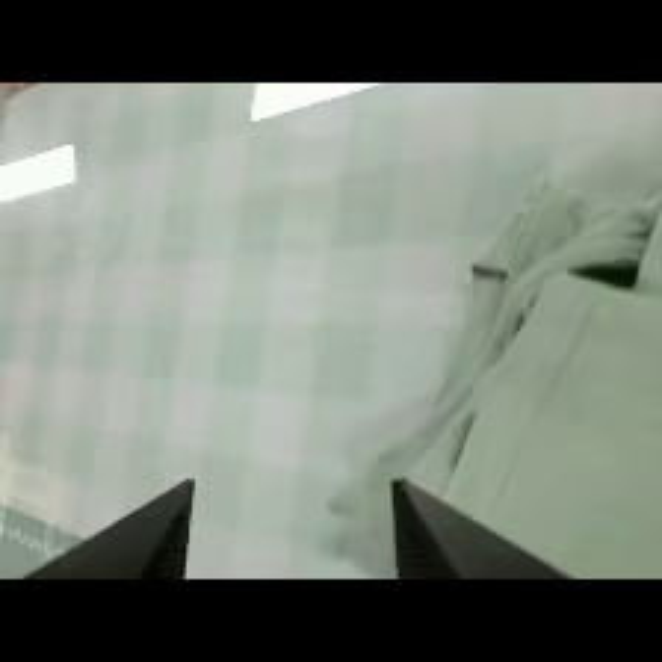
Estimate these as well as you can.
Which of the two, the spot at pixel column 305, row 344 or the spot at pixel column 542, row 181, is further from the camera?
The spot at pixel column 305, row 344.
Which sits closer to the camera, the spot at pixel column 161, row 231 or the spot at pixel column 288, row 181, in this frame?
The spot at pixel column 288, row 181.
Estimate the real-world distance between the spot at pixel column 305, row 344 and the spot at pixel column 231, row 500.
About 10.2 cm.
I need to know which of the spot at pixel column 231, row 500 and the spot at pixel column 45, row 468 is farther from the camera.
The spot at pixel column 45, row 468.
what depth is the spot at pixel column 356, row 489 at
About 33.3 cm.
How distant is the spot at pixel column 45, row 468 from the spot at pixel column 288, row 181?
About 31.1 cm.
